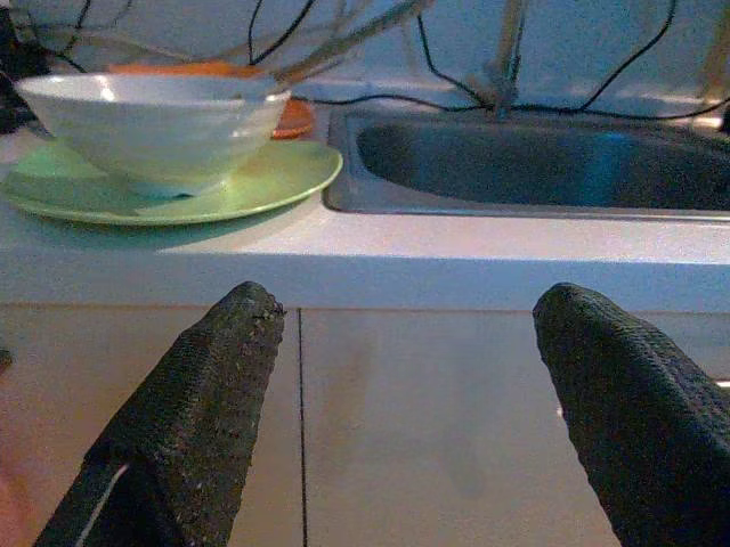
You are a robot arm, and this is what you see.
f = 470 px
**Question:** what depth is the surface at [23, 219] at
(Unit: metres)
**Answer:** Maybe 0.279 m.

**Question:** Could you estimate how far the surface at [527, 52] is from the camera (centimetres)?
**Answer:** That's 72.1 cm.

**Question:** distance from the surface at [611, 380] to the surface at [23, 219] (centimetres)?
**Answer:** That's roughly 32.7 cm.

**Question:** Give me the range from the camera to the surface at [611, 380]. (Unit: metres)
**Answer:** It's about 0.073 m away.

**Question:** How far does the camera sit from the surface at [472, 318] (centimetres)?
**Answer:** 29.7 cm.

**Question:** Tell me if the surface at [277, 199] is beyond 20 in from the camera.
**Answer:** no

